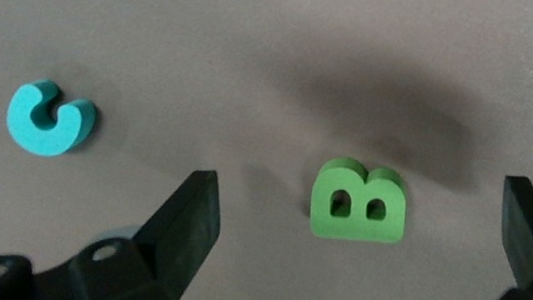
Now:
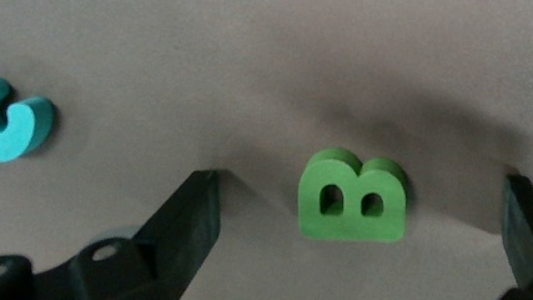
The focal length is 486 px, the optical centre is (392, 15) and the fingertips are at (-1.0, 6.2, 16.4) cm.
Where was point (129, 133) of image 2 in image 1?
[162, 135]
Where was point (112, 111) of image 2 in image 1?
[148, 116]
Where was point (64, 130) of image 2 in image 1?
[104, 130]
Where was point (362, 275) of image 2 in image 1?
[363, 271]
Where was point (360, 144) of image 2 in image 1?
[367, 153]
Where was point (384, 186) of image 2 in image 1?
[387, 193]
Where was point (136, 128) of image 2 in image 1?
[169, 131]
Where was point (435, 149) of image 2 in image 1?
[433, 161]
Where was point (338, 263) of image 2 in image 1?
[344, 260]
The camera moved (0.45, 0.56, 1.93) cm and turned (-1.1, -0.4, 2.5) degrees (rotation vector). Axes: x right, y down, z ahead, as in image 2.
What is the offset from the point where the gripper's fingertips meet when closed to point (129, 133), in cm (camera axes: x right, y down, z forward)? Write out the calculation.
Same point in image 1: (162, 135)
Lens distortion: small
With the camera's turn undone = (162, 135) rotated by (1.1, 0.4, -2.5) degrees = (172, 135)
Shift in x = 172 - 129 = 43 px
Pixels from centre = 172 - 392 = -220 px
Depth = (focal length * move right - pixels from centre * move ahead) / shift = (486 * 0.45 - (-220) * 1.93) / 43 = (218.7 - (-424.6)) / 43 = 643.3 / 43 = 15.0 cm
Right of the camera = (x - centre x) * depth / focal length = (129 - 392) * 15.0 / 486 = -8.1 cm
Down from the camera = (y - centre y) * depth / focal length = (133 - 15) * 15.0 / 486 = 3.6 cm
From the fingertips = (right, down, depth) - fingertips = (-8.1, 3.6, 15.0) - (-1.0, 6.2, 16.4) = (-7.1, -2.6, -1.4) cm
Between the fingers? no
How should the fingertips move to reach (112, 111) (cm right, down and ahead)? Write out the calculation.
Same point in image 1: (148, 116)
Lens distortion: small
With the camera's turn undone = (148, 116) rotated by (1.1, 0.4, -2.5) degrees = (158, 116)
Shift in x = 158 - 112 = 46 px
Pixels from centre = 158 - 392 = -234 px
Depth = (focal length * move right - pixels from centre * move ahead) / shift = (486 * 0.45 - (-234) * 1.93) / 46 = (218.7 - (-451.62)) / 46 = 670.32 / 46 = 14.6 cm
Right of the camera = (x - centre x) * depth / focal length = (112 - 392) * 14.6 / 486 = -8.4 cm
Down from the camera = (y - centre y) * depth / focal length = (111 - 15) * 14.6 / 486 = 2.9 cm
From the fingertips = (right, down, depth) - fingertips = (-8.4, 2.9, 14.6) - (-1.0, 6.2, 16.4) = (-7.4, -3.3, -1.8) cm
Between the fingers? no
